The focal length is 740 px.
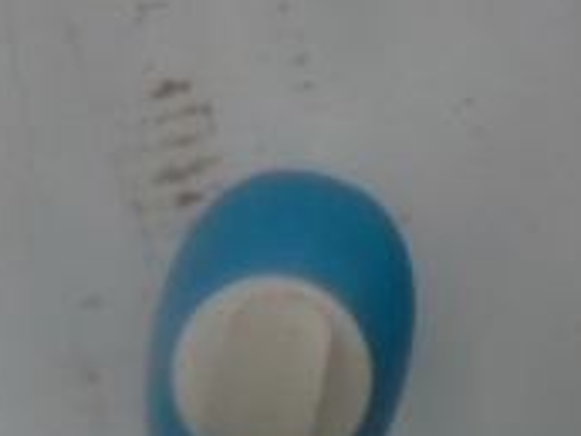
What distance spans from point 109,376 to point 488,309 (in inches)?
6.37

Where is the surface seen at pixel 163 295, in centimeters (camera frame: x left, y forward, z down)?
(5.3, 30.4, 3.3)

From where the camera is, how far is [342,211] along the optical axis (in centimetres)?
30.2

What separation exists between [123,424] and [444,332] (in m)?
0.14

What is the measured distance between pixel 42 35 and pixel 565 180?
222 millimetres

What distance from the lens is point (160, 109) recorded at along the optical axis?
307 millimetres

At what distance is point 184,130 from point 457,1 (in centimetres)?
12.1

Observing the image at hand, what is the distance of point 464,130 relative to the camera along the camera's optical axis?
302mm

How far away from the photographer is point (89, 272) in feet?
1.01

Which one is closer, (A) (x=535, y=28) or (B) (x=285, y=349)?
(B) (x=285, y=349)

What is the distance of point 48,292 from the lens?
30.9 centimetres

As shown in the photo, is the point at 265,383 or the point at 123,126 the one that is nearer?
the point at 265,383

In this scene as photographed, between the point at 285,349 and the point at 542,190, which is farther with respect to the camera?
the point at 542,190

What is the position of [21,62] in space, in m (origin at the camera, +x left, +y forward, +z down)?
(0.112, 0.309, -0.064)

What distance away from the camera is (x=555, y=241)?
30.1 cm

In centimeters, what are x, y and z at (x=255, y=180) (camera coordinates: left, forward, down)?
(1.5, 30.5, -1.5)

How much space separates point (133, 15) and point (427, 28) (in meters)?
0.12

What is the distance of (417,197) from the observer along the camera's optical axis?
303 millimetres

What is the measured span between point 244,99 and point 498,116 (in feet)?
0.34

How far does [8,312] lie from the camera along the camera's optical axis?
31.0 centimetres

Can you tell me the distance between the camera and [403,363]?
0.978 feet
